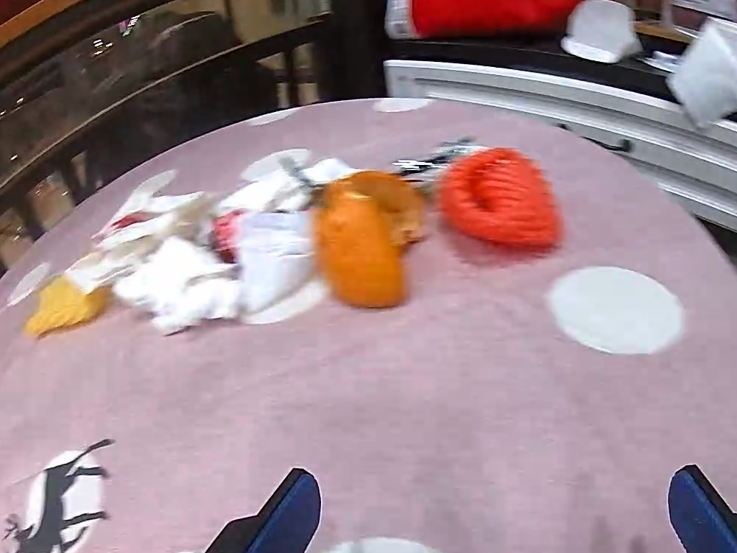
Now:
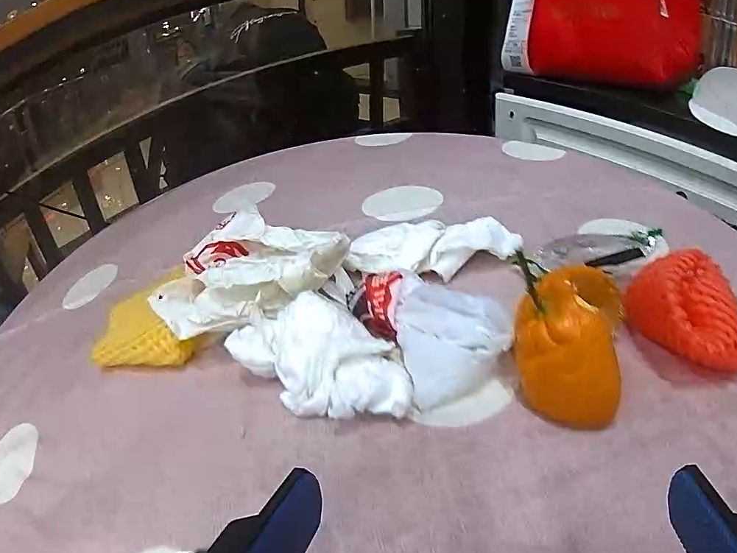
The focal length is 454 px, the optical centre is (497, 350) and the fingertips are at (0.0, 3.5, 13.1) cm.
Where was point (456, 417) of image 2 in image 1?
[278, 314]
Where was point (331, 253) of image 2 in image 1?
[196, 206]
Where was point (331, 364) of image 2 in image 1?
[182, 285]
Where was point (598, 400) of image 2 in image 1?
[377, 278]
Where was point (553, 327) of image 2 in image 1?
[329, 219]
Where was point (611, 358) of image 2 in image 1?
[385, 240]
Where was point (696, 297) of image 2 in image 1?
[488, 183]
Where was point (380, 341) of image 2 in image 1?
[225, 264]
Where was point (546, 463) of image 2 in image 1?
[341, 339]
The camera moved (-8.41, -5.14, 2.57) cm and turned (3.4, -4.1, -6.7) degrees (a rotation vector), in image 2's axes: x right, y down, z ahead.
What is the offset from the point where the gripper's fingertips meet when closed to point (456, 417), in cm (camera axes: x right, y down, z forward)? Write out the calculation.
Same point in image 1: (278, 314)
Lens distortion: too large to triangulate
Depth ~ 21.7 cm
Right of the camera = (x - centre x) * depth / focal length = (456 - 497) * 21.7 / 454 = -2.0 cm
Down from the camera = (y - centre y) * depth / focal length = (417 - 350) * 21.7 / 454 = 3.2 cm
Offset = (right, down, depth) - fingertips = (-2.0, 3.2, 21.7) - (0.0, 3.5, 13.1) = (-2.0, -0.3, 8.6) cm
Between the fingers? no
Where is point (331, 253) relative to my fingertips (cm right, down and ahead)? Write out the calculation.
Same point in image 1: (196, 206)
Lens distortion: too large to triangulate
Depth ~ 25.2 cm
Right of the camera ~ -9.8 cm
Down from the camera ~ -5.7 cm
Offset = (right, down, depth) - fingertips = (-9.8, -5.7, 25.2) - (0.0, 3.5, 13.1) = (-9.8, -9.2, 12.1) cm
Between the fingers? no
